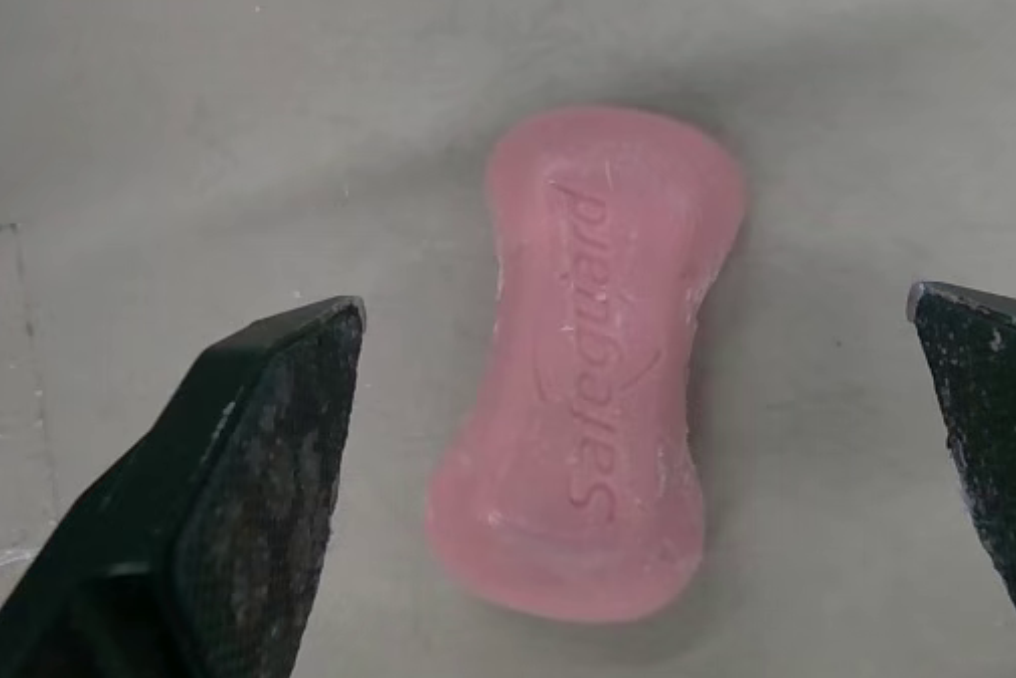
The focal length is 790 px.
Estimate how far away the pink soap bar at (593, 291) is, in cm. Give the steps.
Physical span ≈ 8.8 cm
Opposite edges: (554, 616), (615, 109)
Span in pixels = √((615 − 554)² + (616 − 109)²) = 511 px
Depth = focal length × physical span / span in pixels = 790 × 8.8 / 511 = 13.6 cm
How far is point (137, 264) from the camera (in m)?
0.156
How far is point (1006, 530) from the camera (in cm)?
8.1
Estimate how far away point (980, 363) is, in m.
0.085
